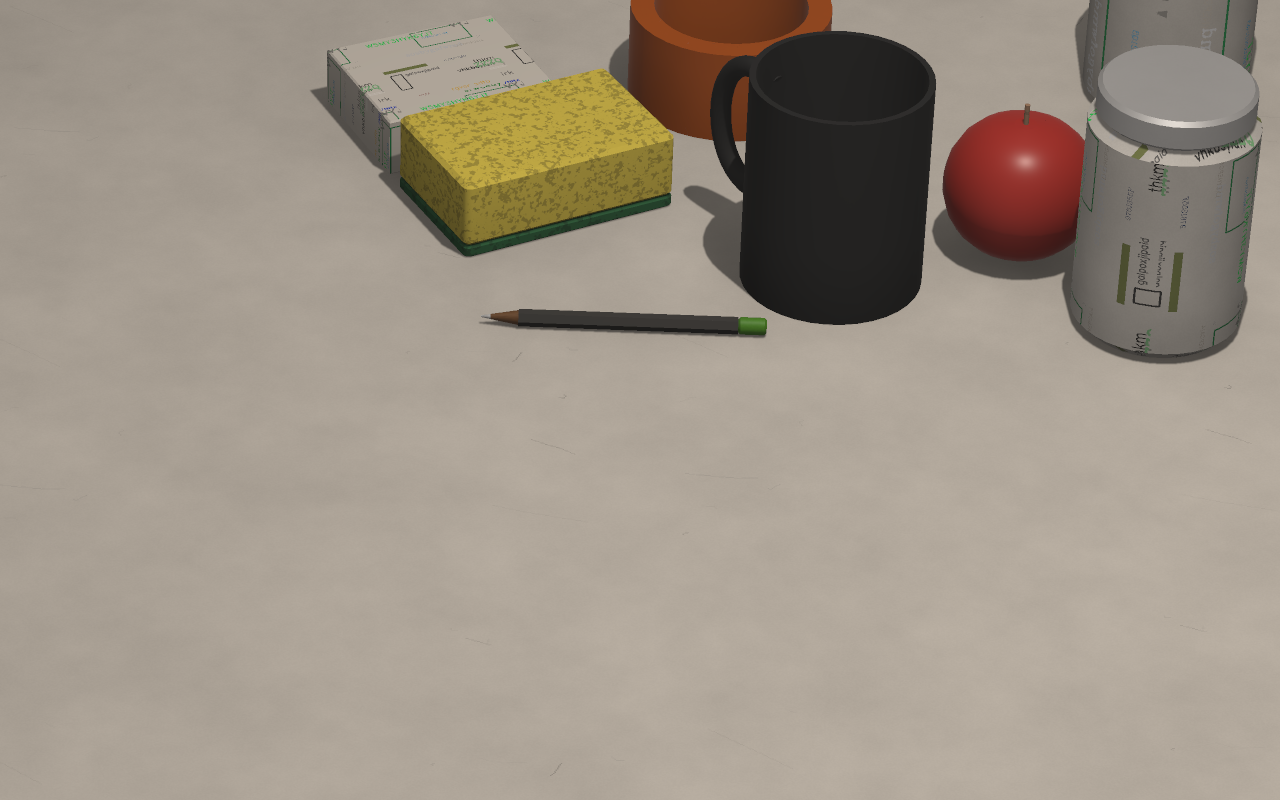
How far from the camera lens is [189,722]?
2034mm

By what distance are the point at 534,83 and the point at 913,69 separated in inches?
8.37

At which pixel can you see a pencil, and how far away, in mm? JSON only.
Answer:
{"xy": [632, 321], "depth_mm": 2283}

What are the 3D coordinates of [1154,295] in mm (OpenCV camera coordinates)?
(233, -47, 2257)

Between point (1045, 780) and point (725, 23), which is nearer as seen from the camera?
point (1045, 780)

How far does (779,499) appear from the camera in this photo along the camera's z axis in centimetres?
217.9

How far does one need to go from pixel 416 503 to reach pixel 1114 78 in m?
0.371

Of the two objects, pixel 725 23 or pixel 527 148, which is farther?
pixel 725 23

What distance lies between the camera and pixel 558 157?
7.665ft

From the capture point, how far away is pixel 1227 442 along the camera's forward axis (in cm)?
222.7

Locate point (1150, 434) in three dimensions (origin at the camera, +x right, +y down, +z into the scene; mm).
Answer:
(228, 15, 2230)

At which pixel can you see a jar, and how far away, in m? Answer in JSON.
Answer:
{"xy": [1166, 201], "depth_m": 2.229}

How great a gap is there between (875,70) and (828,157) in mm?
81

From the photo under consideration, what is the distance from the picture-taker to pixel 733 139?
2.348 m

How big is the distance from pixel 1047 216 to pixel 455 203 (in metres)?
0.275

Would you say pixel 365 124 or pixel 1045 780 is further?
pixel 365 124

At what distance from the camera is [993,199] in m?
2.307

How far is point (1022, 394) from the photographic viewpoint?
2.254m

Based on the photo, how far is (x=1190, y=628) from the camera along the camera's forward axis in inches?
83.05
